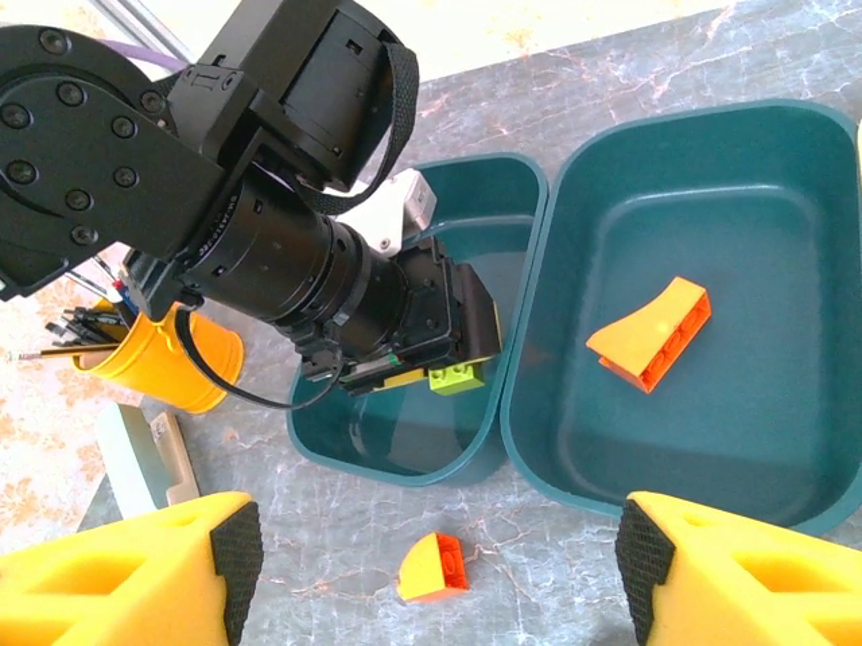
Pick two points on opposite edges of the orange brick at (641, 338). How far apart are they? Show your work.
True size ~ 6.8 cm
Opposite edges: (614, 372), (689, 281)
Size in the image = sqrt((689 - 614)**2 + (372 - 281)**2) = 118 px
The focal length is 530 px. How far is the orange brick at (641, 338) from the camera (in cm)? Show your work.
Depth = focal length * true size / size in the image = 530 * 6.8 / 118 = 30.5 cm
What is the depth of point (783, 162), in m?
0.32
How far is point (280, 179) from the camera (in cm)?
20.6
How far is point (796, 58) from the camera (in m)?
0.38
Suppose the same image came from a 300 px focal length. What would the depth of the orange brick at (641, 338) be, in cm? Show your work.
Depth = focal length * true size / size in the image = 300 * 6.8 / 118 = 17.3 cm
